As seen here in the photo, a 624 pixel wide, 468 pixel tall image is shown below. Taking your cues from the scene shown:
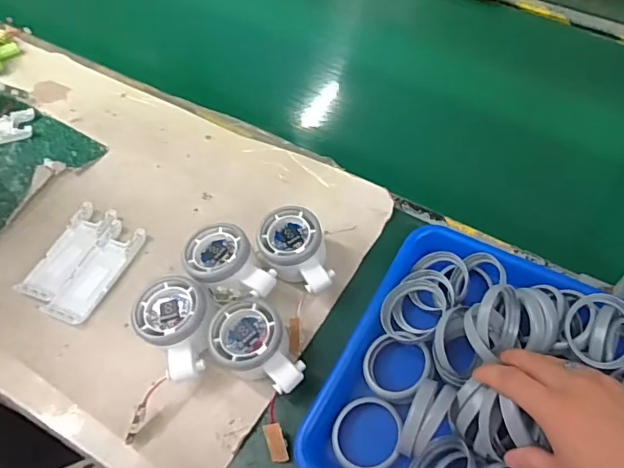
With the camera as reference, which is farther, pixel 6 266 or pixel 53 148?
pixel 53 148

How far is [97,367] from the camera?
48.2 centimetres

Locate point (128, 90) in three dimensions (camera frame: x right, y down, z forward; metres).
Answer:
(-0.215, -0.177, 0.656)

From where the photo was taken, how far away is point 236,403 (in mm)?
437

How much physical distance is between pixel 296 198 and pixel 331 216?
0.145 feet

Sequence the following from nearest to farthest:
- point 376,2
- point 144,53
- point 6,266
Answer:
1. point 6,266
2. point 376,2
3. point 144,53

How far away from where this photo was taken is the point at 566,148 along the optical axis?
0.705 m

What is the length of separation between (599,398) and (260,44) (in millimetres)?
1005

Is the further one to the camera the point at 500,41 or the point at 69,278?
the point at 500,41

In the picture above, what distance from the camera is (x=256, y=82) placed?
3.810 ft

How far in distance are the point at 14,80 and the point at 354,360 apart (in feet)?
1.812

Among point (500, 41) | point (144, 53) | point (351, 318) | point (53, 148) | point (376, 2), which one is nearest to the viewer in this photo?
point (351, 318)

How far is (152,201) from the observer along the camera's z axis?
1.828ft

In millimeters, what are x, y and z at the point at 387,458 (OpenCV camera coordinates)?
(61, 174, 386)

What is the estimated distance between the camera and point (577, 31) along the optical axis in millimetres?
632

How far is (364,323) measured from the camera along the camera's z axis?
43.3 centimetres

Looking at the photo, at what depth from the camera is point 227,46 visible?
1.153 metres

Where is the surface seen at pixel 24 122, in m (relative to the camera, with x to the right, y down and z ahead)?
(-0.316, -0.129, 0.634)

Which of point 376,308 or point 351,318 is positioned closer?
point 376,308

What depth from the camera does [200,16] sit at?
1.159 m

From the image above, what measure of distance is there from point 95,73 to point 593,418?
2.219 ft

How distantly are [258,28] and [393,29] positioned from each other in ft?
1.144

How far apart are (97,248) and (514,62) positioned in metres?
0.616
